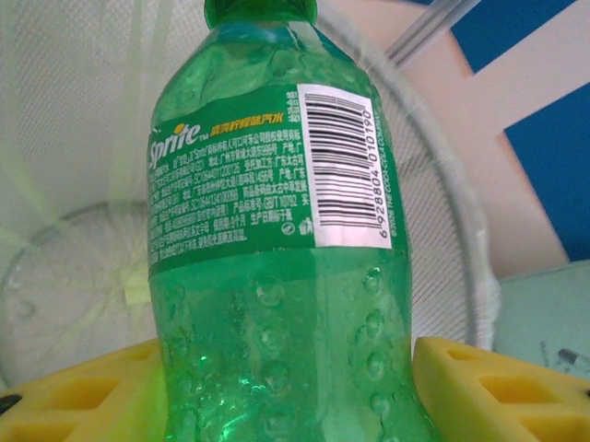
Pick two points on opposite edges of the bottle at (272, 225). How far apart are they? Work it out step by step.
Actual size ≈ 5.6 cm
Opposite edges: (149, 239), (402, 211)
Size in pixels = sqrt((402 - 149)^2 + (239 - 211)^2) = 255 px
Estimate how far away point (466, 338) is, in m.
0.168
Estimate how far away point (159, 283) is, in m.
0.074
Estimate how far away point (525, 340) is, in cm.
54.5
